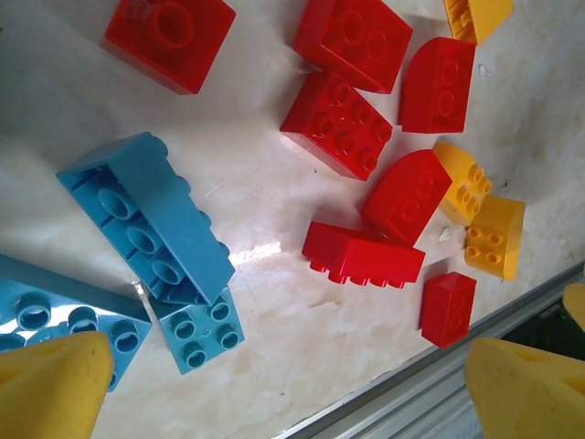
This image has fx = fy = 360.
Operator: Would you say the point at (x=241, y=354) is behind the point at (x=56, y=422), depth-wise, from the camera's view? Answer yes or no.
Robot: yes
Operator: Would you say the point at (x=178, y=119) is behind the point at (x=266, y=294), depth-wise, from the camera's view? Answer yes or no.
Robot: no
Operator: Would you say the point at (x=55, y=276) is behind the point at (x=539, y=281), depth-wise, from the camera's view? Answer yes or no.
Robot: no
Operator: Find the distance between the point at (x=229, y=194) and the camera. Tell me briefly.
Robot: Depth: 16.6 centimetres.
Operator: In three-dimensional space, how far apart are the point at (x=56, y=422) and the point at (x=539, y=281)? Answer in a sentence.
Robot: That's roughly 45.2 centimetres.
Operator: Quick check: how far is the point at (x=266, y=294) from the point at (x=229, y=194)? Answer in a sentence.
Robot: That's roughly 6.0 centimetres.
